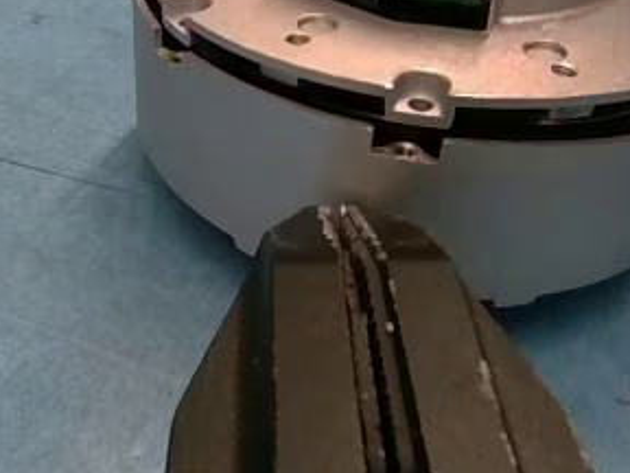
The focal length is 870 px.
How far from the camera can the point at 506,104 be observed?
102mm

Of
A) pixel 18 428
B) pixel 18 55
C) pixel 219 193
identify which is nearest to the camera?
pixel 18 428

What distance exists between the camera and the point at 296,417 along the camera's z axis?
0.206 ft

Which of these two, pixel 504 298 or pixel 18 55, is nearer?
pixel 504 298

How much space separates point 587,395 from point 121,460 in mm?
60

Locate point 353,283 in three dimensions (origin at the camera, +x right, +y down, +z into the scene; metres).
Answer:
(0.003, 0.004, 0.080)

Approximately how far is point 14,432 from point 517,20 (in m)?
0.081

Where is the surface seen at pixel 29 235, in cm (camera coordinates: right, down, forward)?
(-4.2, 0.0, 12.4)

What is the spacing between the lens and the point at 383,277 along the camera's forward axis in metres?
0.080

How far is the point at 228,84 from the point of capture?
0.360 ft

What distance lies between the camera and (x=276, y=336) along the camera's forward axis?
7.0 cm

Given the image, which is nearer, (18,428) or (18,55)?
(18,428)

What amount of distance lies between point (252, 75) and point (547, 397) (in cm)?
5.9

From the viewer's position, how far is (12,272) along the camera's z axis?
0.118 metres

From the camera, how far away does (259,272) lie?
8.5 cm

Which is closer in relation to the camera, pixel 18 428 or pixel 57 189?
pixel 18 428

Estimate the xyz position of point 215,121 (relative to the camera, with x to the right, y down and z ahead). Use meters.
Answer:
(-0.013, -0.015, 0.114)

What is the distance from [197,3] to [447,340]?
0.221ft

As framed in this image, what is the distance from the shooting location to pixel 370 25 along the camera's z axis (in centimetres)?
11.2

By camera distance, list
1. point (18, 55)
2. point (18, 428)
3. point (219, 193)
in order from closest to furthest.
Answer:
point (18, 428) < point (219, 193) < point (18, 55)

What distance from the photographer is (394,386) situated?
6.8cm

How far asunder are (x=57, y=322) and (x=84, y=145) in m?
0.041

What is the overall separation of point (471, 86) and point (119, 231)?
0.056 m
